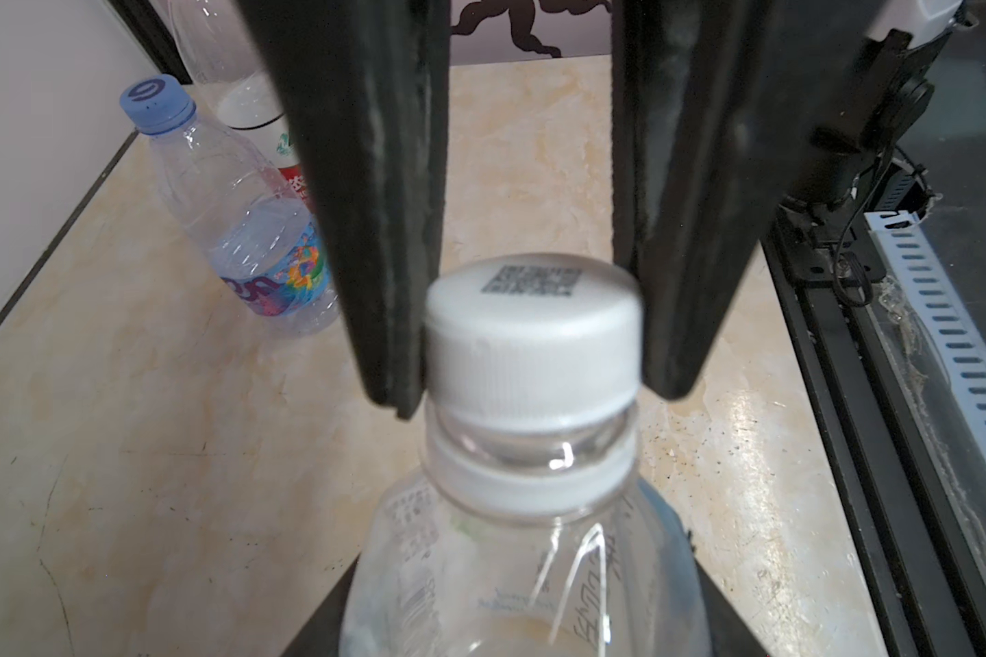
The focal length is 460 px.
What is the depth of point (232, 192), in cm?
28.9
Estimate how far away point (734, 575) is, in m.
0.274
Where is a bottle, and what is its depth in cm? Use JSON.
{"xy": [232, 201], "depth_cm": 29.0}
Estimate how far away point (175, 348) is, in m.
0.400
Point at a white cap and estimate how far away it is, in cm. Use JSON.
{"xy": [534, 320], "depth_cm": 6.0}
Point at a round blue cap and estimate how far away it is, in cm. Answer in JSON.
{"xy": [159, 107], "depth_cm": 25.0}
